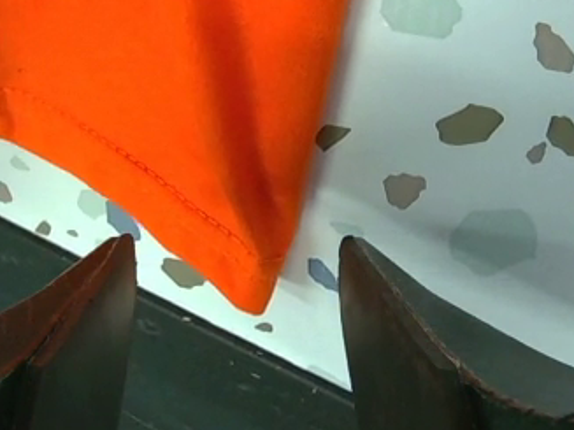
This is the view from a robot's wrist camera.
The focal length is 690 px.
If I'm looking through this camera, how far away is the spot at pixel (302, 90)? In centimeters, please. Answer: Looks like 15.1cm.
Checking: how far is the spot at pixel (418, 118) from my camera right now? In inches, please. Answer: Around 5.8in.
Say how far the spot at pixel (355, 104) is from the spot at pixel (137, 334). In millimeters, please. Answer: Around 127mm, point to point.
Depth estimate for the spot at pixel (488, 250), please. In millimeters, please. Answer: Estimated at 157mm.
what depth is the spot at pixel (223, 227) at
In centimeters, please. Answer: It's about 17.8cm away.
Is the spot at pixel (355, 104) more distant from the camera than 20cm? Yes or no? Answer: no
